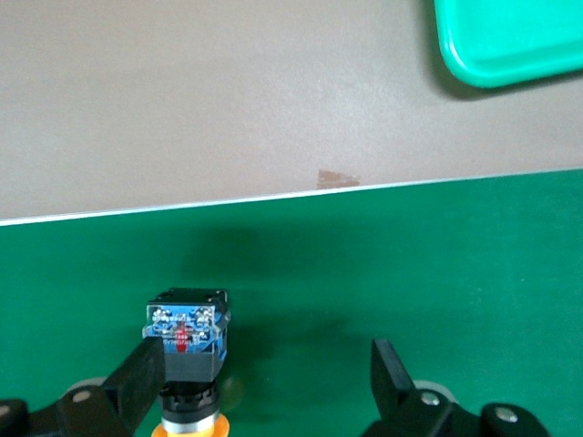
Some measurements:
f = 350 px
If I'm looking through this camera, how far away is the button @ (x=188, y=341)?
about 6.2 inches
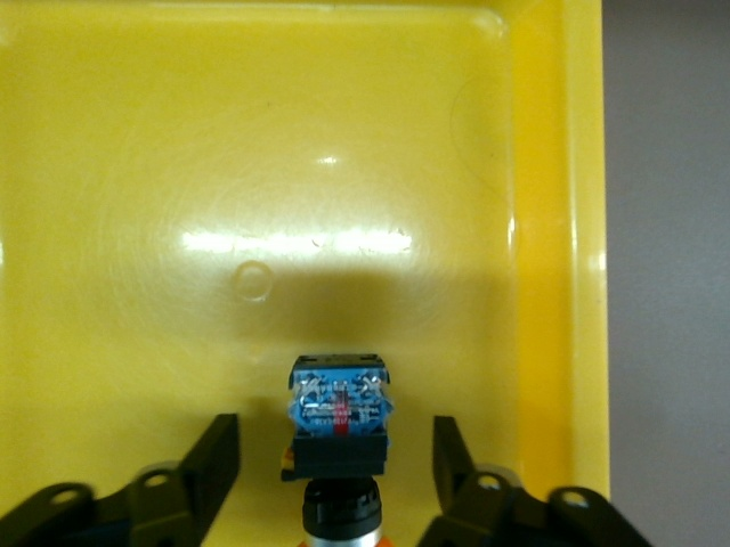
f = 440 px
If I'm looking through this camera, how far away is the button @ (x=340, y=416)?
about 6.0 inches
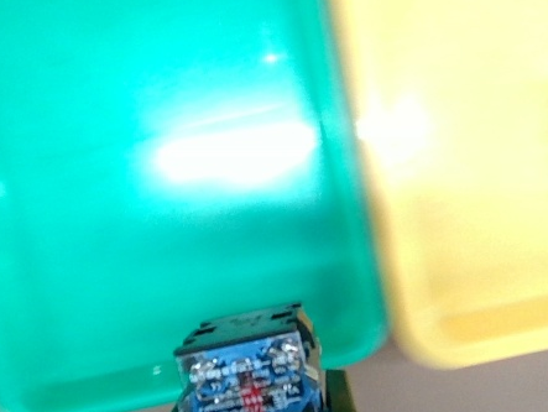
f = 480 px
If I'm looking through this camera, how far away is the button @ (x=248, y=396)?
about 5.0 inches
